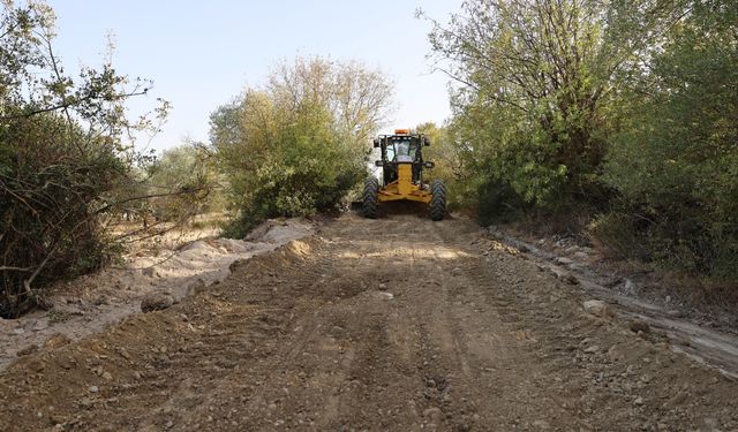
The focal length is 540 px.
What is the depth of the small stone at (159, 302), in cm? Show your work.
Edges: (140, 305), (174, 299)
Actual size ≈ 38.2 cm
Size in the image = √((174 − 140)² + (305 − 299)²) = 35 px
Distance from the camera = focal length × actual size ÷ size in the image = 540 × 38.2 ÷ 35 = 589.4 cm
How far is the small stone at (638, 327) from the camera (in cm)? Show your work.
Edges: (628, 326), (649, 326)
Actual size ≈ 19.8 cm
Size in the image = 649 − 628 = 21 px
Distance from the camera = focal length × actual size ÷ size in the image = 540 × 19.8 ÷ 21 = 509.1 cm
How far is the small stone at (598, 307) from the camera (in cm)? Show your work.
Edges: (582, 304), (610, 310)
Actual size ≈ 30.9 cm
Size in the image = √((610 − 582)² + (310 − 304)²) = 29 px
Distance from the camera = focal length × actual size ÷ size in the image = 540 × 30.9 ÷ 29 = 575.4 cm
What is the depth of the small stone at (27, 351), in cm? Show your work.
Edges: (16, 355), (38, 346)
Actual size ≈ 18.5 cm
Size in the image = √((38 − 16)² + (355 − 346)²) = 24 px
Distance from the camera = focal length × actual size ÷ size in the image = 540 × 18.5 ÷ 24 = 416.2 cm
